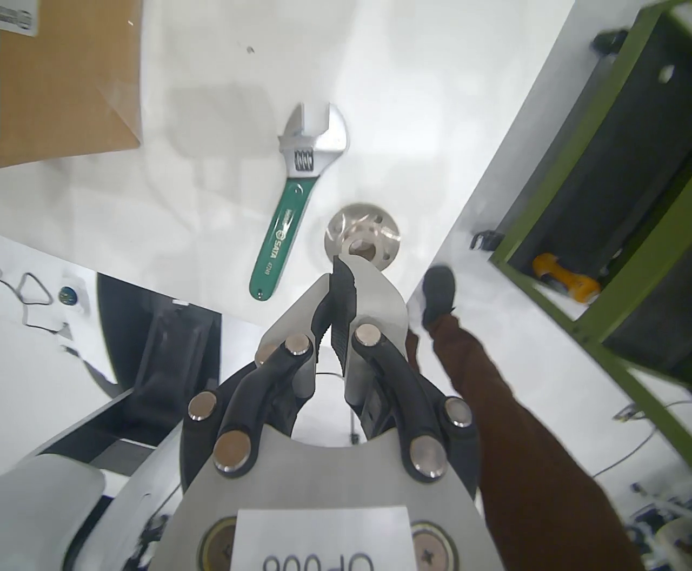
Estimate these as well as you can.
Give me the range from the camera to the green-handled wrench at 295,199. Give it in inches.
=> It's roughly 7 inches from the lens.
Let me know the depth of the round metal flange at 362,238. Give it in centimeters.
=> Looks like 18 centimeters.
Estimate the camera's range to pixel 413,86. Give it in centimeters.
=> Looks like 15 centimeters.
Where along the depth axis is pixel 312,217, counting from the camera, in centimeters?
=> I'd estimate 20 centimeters.
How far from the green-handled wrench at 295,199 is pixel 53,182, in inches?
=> About 8 inches, straight-line.
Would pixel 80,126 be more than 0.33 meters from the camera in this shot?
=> no
